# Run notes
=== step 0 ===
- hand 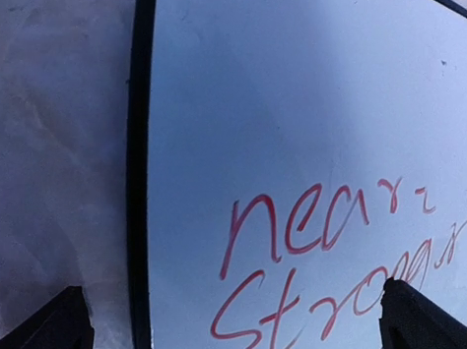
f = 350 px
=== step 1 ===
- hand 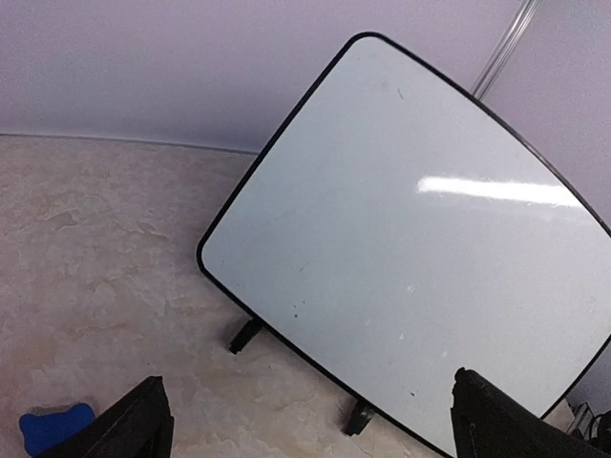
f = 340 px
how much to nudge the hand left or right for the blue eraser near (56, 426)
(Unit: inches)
left 7.9
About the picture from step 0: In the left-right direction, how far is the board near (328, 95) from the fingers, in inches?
right 1.4
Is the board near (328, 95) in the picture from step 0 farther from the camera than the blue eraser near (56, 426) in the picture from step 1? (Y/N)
N
